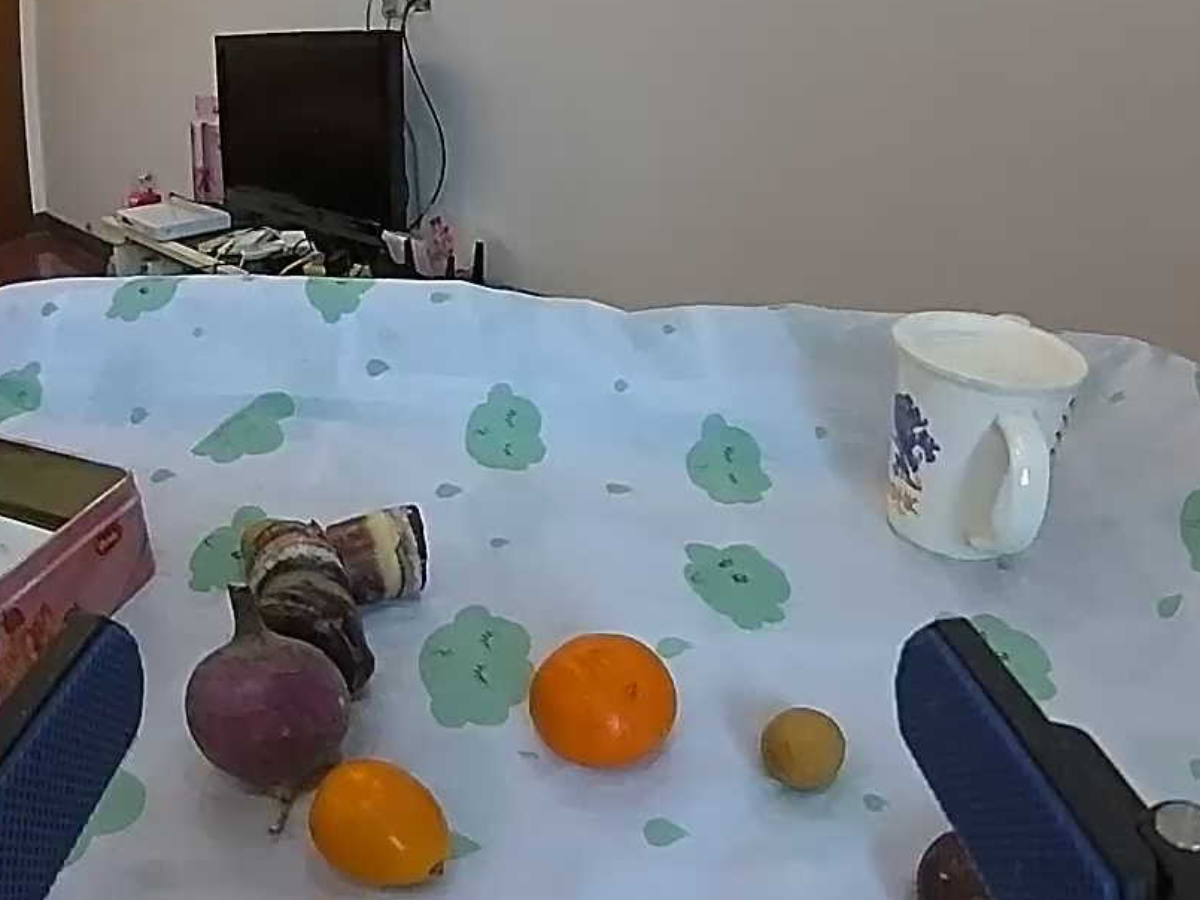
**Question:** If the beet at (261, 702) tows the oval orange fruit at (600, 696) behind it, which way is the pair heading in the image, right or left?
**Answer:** left

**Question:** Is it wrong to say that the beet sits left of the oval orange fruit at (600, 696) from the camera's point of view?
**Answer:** no

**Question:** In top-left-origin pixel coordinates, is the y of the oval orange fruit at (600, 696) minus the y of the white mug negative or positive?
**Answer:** positive

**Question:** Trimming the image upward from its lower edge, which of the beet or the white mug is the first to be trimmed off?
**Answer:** the beet

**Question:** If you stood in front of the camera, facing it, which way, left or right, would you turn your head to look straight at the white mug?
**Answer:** left

